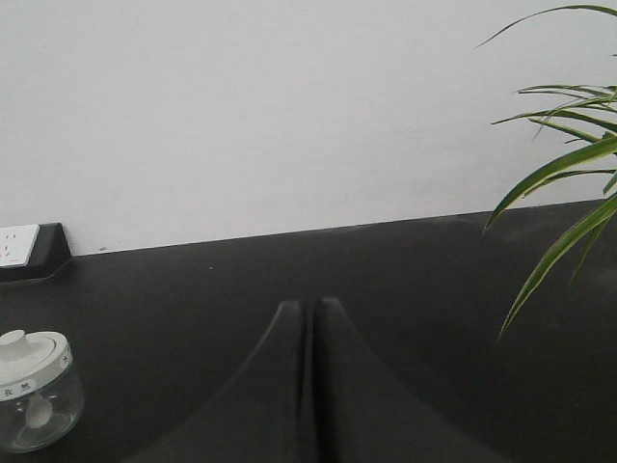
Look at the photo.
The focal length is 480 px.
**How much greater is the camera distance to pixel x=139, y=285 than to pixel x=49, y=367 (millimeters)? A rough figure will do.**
257mm

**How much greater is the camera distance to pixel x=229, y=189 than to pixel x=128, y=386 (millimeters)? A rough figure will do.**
386mm

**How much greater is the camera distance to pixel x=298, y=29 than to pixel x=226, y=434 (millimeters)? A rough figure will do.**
704mm

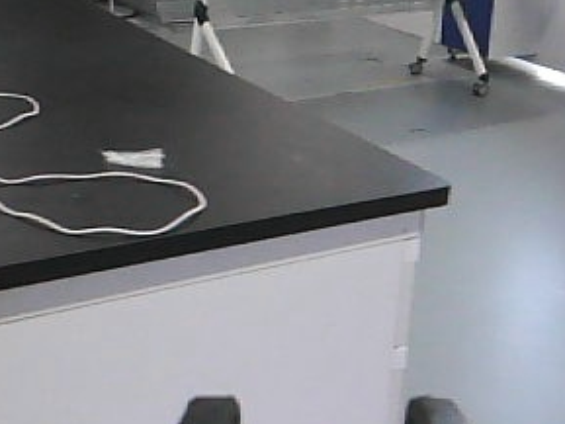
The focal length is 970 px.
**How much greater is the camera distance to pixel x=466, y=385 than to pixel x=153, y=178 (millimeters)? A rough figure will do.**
1059mm

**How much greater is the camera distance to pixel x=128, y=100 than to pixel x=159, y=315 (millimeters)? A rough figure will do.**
398mm

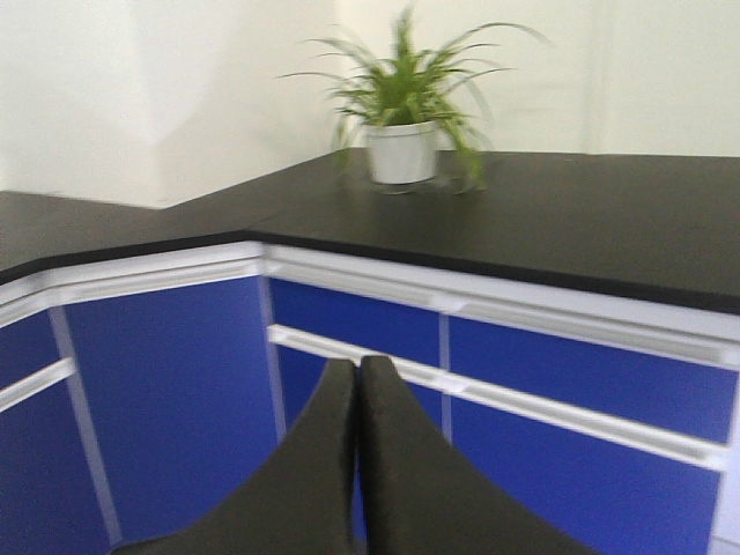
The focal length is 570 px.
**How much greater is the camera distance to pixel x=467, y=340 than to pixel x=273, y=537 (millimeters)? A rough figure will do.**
823mm

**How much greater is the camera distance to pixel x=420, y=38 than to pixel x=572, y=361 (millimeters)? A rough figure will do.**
727mm

